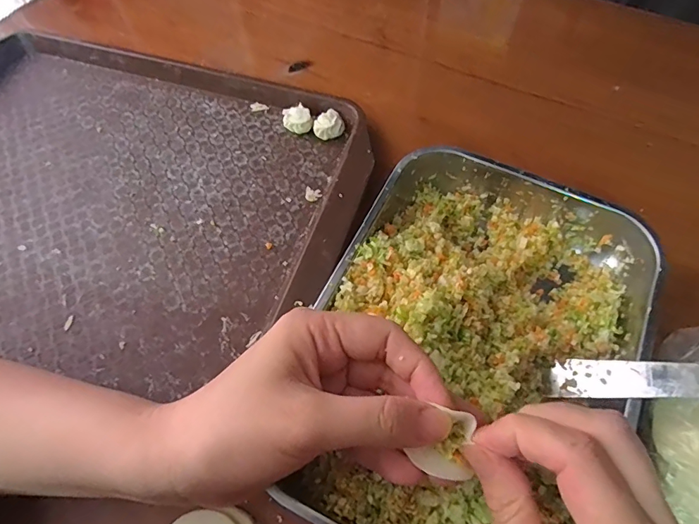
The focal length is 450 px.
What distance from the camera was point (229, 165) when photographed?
378 millimetres

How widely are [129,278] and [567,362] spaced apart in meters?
0.30

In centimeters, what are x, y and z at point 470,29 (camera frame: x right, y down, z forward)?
(22.5, -43.3, 82.1)

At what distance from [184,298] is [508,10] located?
0.76 meters

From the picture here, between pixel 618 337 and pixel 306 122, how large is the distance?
0.939 ft

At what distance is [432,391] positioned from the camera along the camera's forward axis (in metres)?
0.20

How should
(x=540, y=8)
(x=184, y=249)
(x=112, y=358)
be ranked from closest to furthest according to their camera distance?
(x=112, y=358), (x=184, y=249), (x=540, y=8)

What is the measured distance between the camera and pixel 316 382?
0.658ft

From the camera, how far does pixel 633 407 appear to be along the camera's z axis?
9.55 inches

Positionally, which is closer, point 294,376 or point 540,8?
point 294,376

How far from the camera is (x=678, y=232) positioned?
357 mm

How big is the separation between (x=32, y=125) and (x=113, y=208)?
0.14m

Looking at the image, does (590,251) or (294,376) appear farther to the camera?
(590,251)

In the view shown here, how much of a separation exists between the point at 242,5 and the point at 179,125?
7.59 inches

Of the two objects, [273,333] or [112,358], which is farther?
[112,358]

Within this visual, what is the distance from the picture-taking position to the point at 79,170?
1.250 ft

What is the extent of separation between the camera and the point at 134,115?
1.347 feet

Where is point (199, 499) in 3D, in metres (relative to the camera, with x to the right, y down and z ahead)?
(-0.063, 0.100, 0.189)

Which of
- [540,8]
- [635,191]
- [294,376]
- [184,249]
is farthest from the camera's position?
[540,8]

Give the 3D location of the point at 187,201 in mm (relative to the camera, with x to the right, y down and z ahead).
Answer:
(-130, -49, 360)

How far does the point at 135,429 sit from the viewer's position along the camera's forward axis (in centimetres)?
19.3

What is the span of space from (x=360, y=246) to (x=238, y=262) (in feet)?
0.33

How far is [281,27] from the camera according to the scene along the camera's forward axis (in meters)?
0.48
